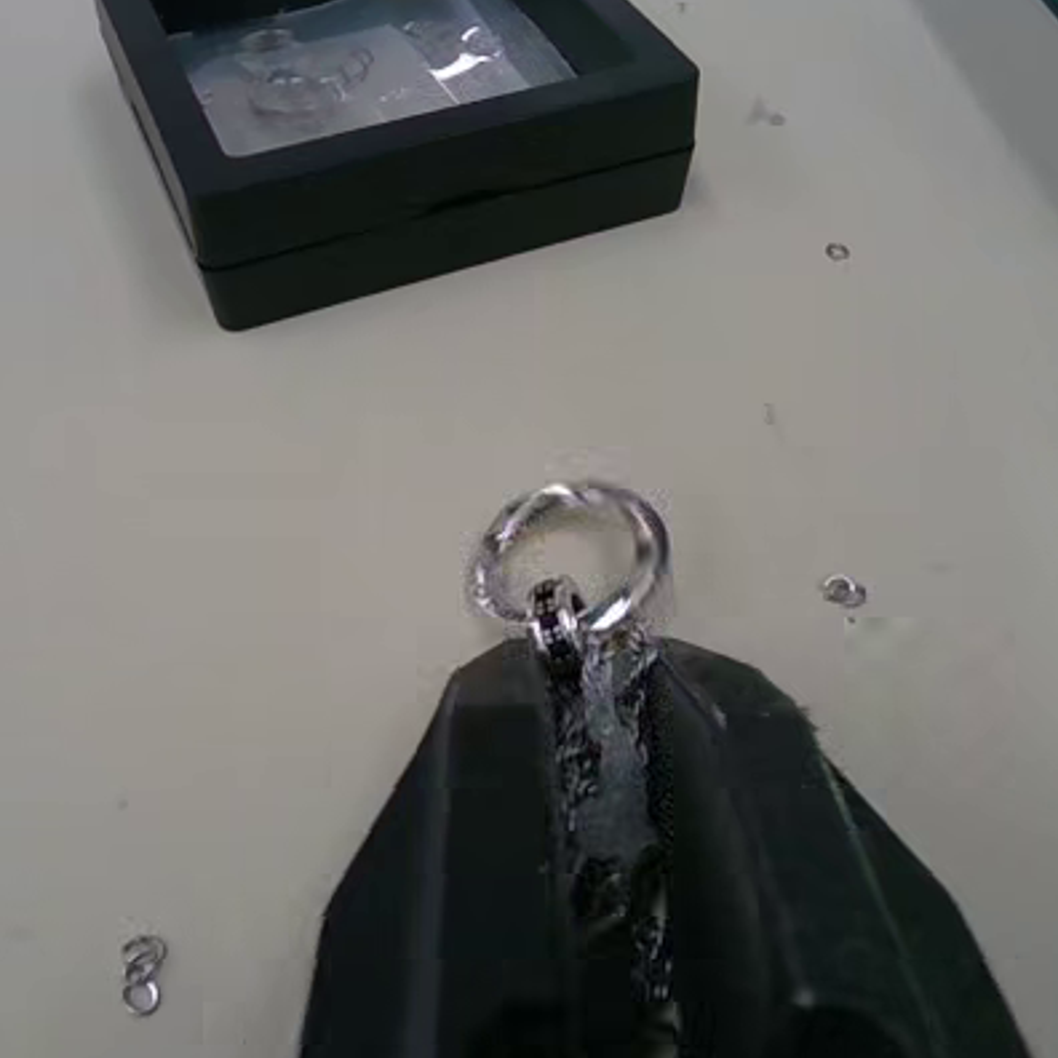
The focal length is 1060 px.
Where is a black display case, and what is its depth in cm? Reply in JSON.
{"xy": [297, 228], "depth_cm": 13.3}
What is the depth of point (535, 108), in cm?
13.5
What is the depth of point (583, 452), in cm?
12.9
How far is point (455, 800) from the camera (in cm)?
7.0
